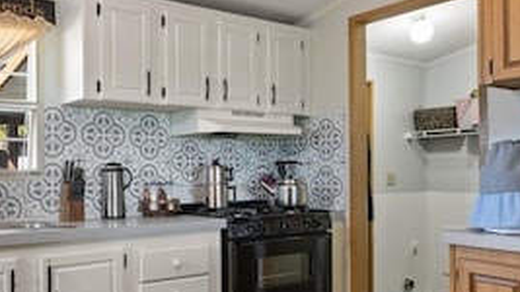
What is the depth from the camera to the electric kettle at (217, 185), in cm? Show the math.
Opposite edges: (217, 158), (216, 211)
Physical size parallel to the image plane ~ 35.2 cm
Size in pixels = sqrt((217 - 216)**2 + (211 - 158)**2) = 53 px
Focal length ~ 540 px
Distance = focal length * physical size / size in pixels = 540 * 35.2 / 53 = 358.6 cm
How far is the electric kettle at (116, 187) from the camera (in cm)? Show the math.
Opposite edges: (115, 162), (115, 219)
Physical size parallel to the image plane ~ 34.7 cm
Size in pixels = 219 - 162 = 57 px
Distance = focal length * physical size / size in pixels = 540 * 34.7 / 57 = 328.7 cm
